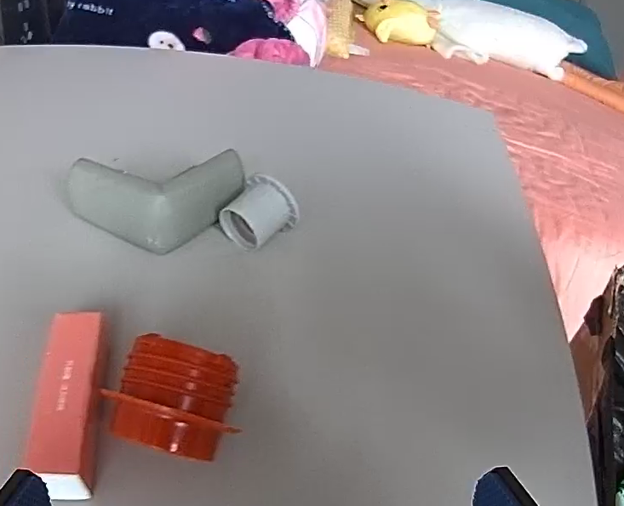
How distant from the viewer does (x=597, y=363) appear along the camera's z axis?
1.297ft

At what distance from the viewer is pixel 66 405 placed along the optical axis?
0.15 metres

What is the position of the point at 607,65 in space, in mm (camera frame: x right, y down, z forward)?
(1116, -753, 1677)

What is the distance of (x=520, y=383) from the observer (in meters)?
0.21

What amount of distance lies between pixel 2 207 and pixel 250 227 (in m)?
0.14

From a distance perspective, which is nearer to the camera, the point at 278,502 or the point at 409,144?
the point at 278,502

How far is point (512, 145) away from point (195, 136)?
36.19 inches

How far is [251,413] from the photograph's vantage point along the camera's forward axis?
0.598 ft

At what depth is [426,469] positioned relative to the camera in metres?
0.18

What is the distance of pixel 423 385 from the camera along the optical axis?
0.20 metres

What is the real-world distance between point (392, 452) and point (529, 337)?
102 mm

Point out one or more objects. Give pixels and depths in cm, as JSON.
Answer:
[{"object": "salmon-pink box", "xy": [65, 402], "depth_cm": 14.9}, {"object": "orange ribbed cap", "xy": [178, 409], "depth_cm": 14.2}, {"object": "small white tube", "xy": [259, 215], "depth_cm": 23.2}]

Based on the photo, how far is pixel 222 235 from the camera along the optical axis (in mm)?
251

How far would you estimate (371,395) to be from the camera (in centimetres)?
19.7

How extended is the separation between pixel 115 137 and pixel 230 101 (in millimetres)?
90

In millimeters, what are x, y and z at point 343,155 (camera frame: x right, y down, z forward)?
(20, -62, 327)

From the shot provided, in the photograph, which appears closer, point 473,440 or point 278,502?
point 278,502

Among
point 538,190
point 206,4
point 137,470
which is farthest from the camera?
point 538,190
